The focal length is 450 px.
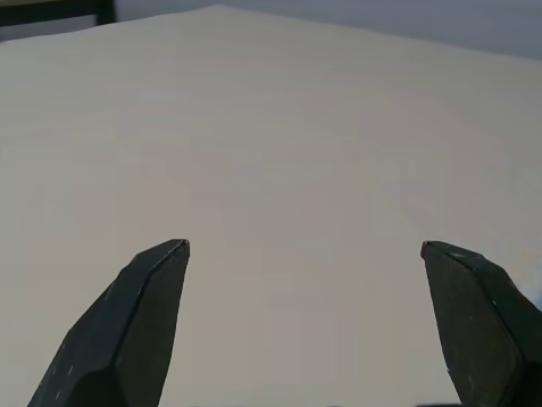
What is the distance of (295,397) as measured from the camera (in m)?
0.207

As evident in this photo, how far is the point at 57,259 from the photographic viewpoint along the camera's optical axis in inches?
10.70

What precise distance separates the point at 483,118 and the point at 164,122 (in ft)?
1.299

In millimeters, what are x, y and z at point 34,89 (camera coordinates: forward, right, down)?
(545, -293, -142)

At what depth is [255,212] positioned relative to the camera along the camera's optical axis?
13.45 inches

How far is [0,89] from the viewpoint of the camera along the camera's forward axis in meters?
0.535

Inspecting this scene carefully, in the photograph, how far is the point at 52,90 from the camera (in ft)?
1.790

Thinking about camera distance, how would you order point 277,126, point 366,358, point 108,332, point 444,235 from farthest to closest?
point 277,126 > point 444,235 > point 366,358 > point 108,332

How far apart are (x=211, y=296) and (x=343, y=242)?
107 mm

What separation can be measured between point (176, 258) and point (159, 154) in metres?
0.319

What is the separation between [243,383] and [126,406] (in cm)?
14.2

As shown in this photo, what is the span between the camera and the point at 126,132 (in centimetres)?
45.3

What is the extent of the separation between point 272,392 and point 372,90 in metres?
0.521

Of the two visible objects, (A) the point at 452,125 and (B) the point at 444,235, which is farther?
(A) the point at 452,125

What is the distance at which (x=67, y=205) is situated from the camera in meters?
0.329

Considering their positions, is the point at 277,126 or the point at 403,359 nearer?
the point at 403,359

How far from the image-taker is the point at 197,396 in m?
0.202

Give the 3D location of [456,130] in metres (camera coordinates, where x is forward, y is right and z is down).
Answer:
(0.534, 0.219, -0.086)

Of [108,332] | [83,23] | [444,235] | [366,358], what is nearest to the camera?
[108,332]

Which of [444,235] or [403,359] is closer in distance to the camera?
[403,359]

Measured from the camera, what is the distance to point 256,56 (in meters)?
0.766

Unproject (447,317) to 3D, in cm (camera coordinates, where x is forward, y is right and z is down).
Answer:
(10.7, 4.2, 2.8)

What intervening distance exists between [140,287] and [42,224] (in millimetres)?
248
